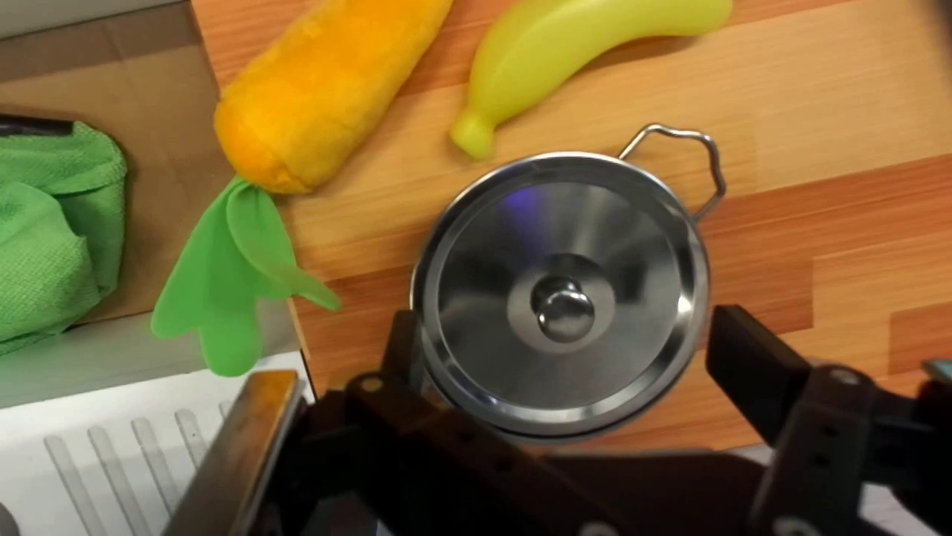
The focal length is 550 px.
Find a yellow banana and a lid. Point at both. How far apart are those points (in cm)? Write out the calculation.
Yellow banana: pixel (550, 34), depth ~ 16.8 cm
Lid: pixel (560, 292), depth ~ 18.0 cm
Offset across the image ~ 8.0 cm
Depth offset = 18.0 - 16.8 = 1.2 cm
Straight-line distance = sqrt(offset across the image**2 + depth offset**2) = sqrt(8.0**2 + 1.2**2) = 8.1 cm
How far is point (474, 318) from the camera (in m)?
0.186
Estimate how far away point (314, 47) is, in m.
0.158
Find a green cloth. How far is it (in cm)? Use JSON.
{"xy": [61, 170], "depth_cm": 26.9}
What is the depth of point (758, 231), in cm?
21.1
